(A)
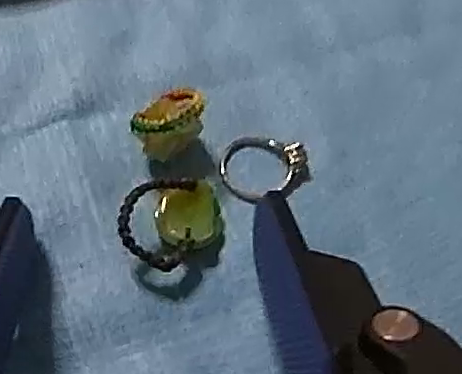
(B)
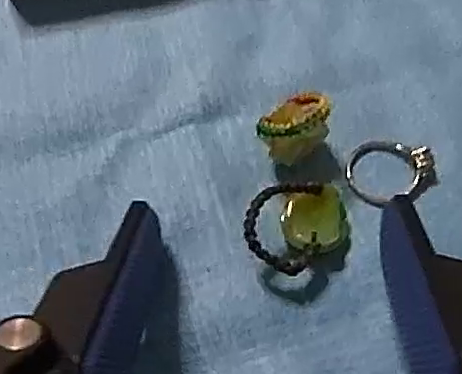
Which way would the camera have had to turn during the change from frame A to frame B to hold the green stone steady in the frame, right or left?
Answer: Right
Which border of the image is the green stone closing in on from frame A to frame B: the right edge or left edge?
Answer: Right edge
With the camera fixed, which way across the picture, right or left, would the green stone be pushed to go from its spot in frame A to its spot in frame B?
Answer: Right
